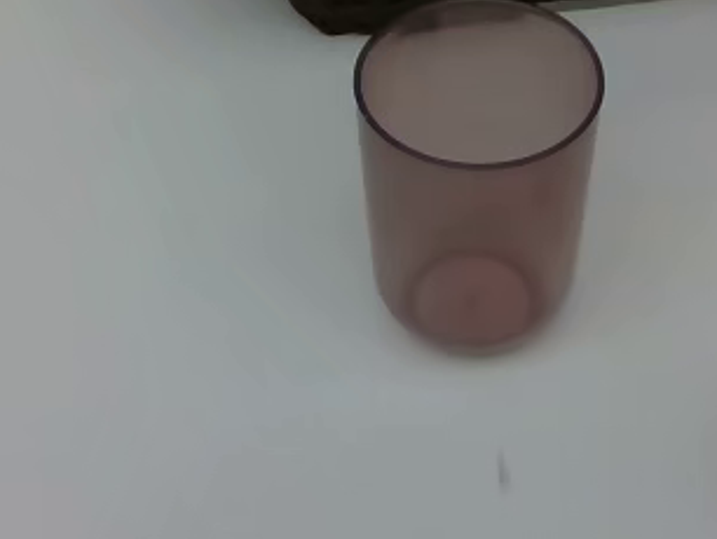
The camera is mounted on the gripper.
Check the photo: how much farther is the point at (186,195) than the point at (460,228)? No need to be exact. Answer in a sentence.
The offset in depth of the point at (186,195) relative to the point at (460,228) is 108 millimetres.
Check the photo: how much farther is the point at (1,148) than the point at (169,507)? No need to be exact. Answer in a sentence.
The offset in depth of the point at (1,148) relative to the point at (169,507) is 94 millimetres.
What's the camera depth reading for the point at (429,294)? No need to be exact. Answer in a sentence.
The estimated depth of the point at (429,294) from the camera is 431 millimetres.
